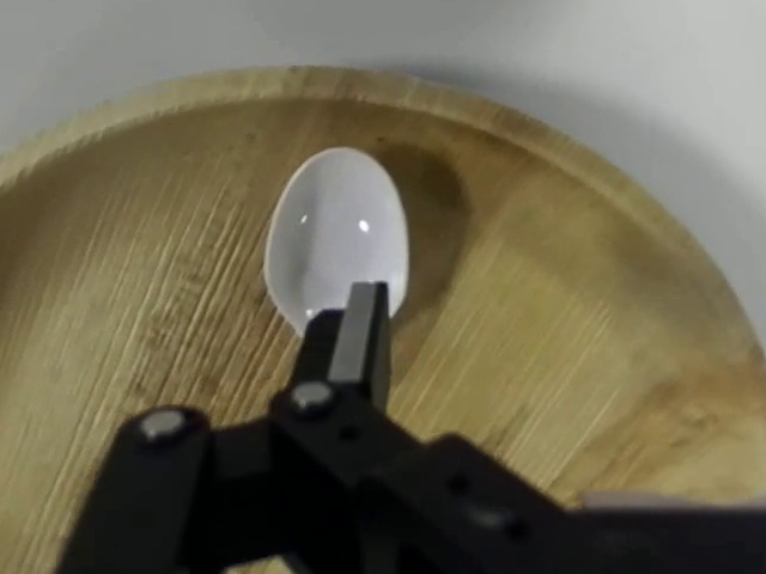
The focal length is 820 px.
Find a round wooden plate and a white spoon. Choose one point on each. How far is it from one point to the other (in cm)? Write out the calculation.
Round wooden plate: at (99, 346), depth ≈ 22.1 cm
White spoon: at (339, 232), depth ≈ 21.1 cm
Difference in the image plane ≈ 7.3 cm
Depth difference = 22.1 − 21.1 = 1.0 cm
Straight-line distance = √(difference in the image plane² + depth difference²) = √(7.3² + 1.0²) = 7.4 cm
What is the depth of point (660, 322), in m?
0.23
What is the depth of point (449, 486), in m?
0.09
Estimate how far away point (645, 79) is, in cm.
23.4
